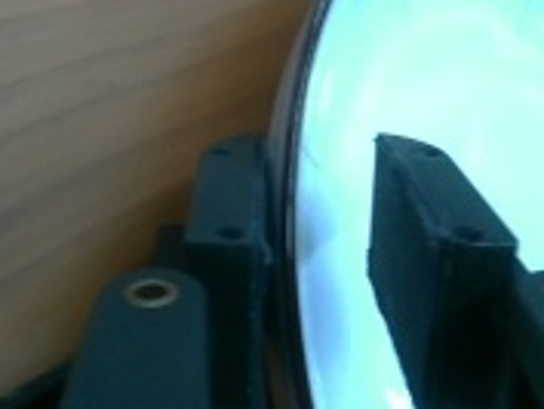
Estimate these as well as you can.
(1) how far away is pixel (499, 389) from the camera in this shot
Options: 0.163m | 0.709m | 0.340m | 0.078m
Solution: 0.078m
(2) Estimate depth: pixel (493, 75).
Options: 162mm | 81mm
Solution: 162mm
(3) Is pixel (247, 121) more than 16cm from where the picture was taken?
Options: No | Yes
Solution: No
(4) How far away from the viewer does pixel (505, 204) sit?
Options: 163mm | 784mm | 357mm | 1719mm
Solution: 163mm
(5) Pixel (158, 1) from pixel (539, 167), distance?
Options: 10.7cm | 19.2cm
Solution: 10.7cm
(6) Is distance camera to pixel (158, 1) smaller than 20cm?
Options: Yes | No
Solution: Yes
